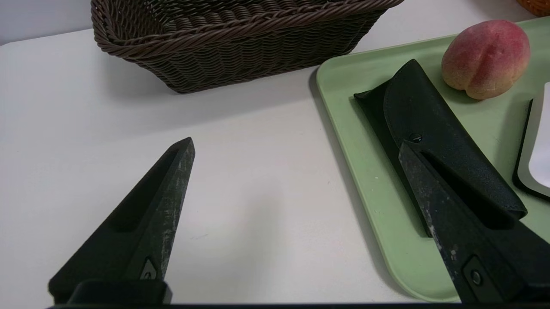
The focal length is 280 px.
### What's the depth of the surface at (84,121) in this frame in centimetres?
It's 32.2 centimeters away.

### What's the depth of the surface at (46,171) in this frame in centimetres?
It's 29.1 centimeters away.

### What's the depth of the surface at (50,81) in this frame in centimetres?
It's 35.7 centimeters away.

